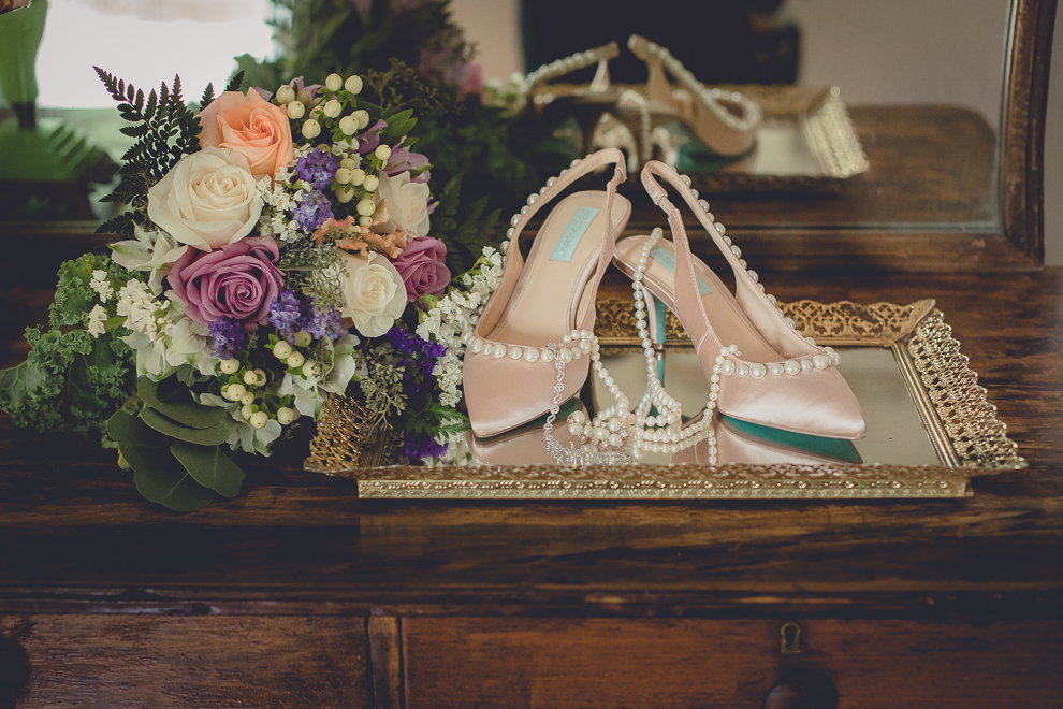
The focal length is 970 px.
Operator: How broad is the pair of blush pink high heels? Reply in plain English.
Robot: The pair of blush pink high heels is roughly 9 inches across.
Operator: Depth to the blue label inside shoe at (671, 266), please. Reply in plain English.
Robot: Along the camera's viewing axis, the blue label inside shoe at (671, 266) is 25 inches out.
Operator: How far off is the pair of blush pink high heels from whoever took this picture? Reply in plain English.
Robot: The distance from the camera to the pair of blush pink high heels is 25 inches.
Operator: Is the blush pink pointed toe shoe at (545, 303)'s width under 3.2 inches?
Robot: Yes
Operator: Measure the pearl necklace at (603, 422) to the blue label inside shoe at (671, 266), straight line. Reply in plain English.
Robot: The vector from the pearl necklace at (603, 422) to the blue label inside shoe at (671, 266) has a length of 5 inches.
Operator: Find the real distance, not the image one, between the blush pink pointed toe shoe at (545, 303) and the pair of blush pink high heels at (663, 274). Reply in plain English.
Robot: From the blush pink pointed toe shoe at (545, 303) to the pair of blush pink high heels at (663, 274) it is 3 inches.
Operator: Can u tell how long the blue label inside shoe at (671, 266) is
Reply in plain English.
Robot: The overall length of the blue label inside shoe at (671, 266) works out to 2 inches.
